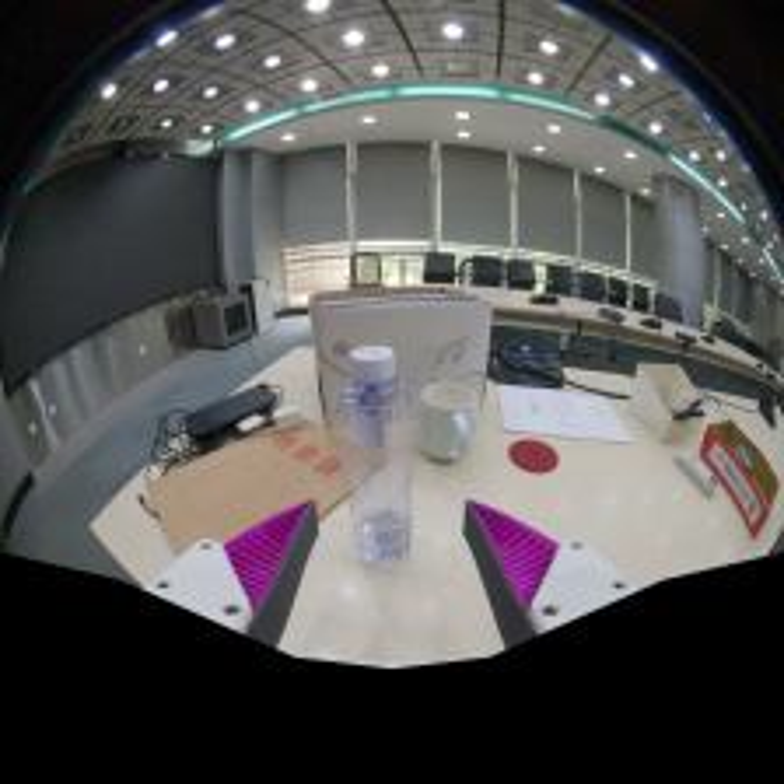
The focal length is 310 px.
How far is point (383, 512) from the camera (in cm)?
26.1
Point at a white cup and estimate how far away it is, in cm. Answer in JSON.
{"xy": [449, 411], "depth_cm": 41.8}
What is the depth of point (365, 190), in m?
4.341
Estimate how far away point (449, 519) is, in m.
0.360
